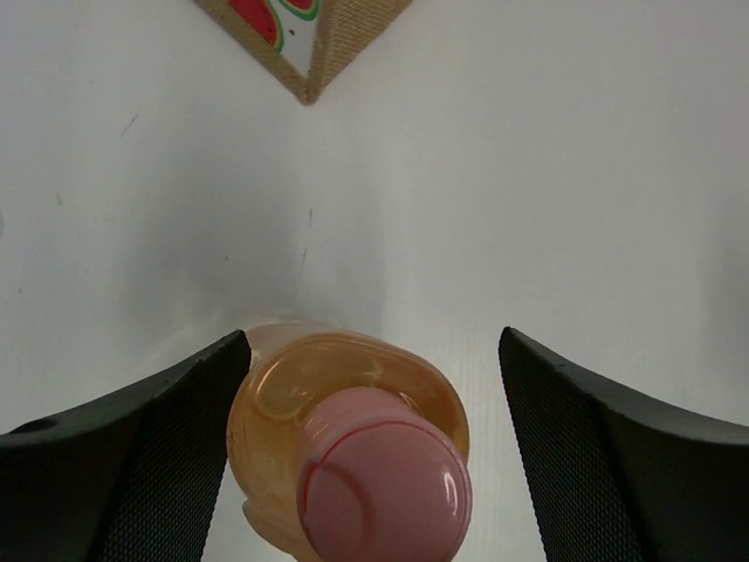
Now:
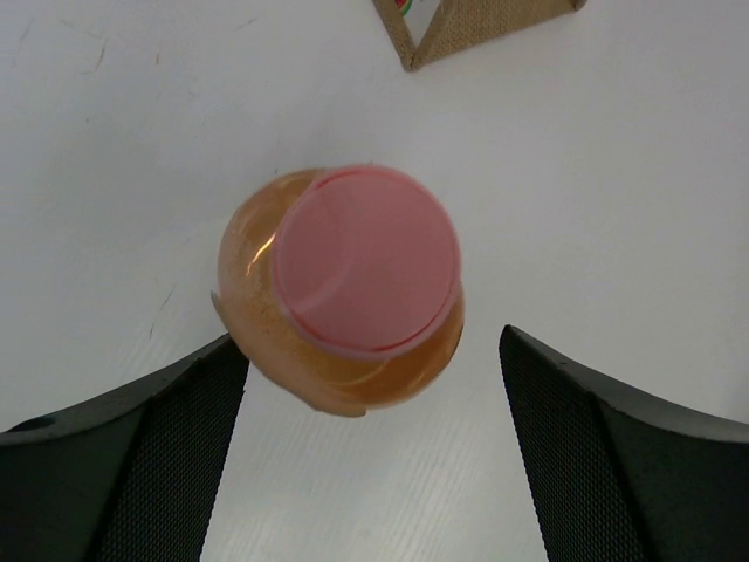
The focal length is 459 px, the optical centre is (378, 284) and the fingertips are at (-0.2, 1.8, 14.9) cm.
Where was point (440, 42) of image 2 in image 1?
[327, 66]
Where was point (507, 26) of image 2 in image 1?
[383, 22]
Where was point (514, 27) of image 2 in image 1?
[390, 19]
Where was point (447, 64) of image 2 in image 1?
[341, 80]
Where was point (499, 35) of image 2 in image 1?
[379, 33]
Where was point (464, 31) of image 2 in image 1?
[344, 44]
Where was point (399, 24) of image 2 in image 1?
[279, 61]
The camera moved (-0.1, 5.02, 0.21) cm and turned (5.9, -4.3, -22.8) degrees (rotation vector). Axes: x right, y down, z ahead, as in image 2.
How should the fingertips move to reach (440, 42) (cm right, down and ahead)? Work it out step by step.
Same point in image 1: (327, 66)
Lens distortion: small
Without the rotation = (327, 66) rotated by (-5.9, 4.3, 22.8) degrees = (438, 124)
Disparity in y = 124 - 42 = 82 px
Pixels from centre = 124 - 284 = -160 px
Depth = (focal length × move down - pixels from centre × move ahead) / disparity = (459 × 5.02 - (-160) × 0.21) / 82 = (2304.18 - (-33.6)) / 82 = 2337.78 / 82 = 28.5 cm
Right of the camera = (x - centre x) × depth / focal length = (440 - 378) × 28.5 / 459 = 3.8 cm
Down from the camera = (y - centre y) × depth / focal length = (42 - 284) × 28.5 / 459 = -15.0 cm
Offset = (right, down, depth) - fingertips = (3.8, -15.0, 28.5) - (-0.2, 1.8, 14.9) = (4.0, -16.8, 13.6) cm
Between the fingers? no
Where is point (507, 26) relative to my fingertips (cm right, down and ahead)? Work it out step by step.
Same point in image 1: (383, 22)
Lens distortion: small
Without the rotation = (383, 22) rotated by (-5.9, 4.3, 22.8) degrees = (504, 105)
Disparity in y = 105 - 26 = 79 px
Pixels from centre = 105 - 284 = -179 px
Depth = (focal length × move down - pixels from centre × move ahead) / disparity = (459 × 5.02 - (-179) × 0.21) / 79 = (2304.18 - (-37.59)) / 79 = 2341.77 / 79 = 29.6 cm
Right of the camera ≈ 8.4 cm
Down from the camera ≈ -16.9 cm
Offset = (right, down, depth) - fingertips = (8.4, -16.9, 29.6) - (-0.2, 1.8, 14.9) = (8.6, -18.7, 14.7) cm
Between the fingers? no
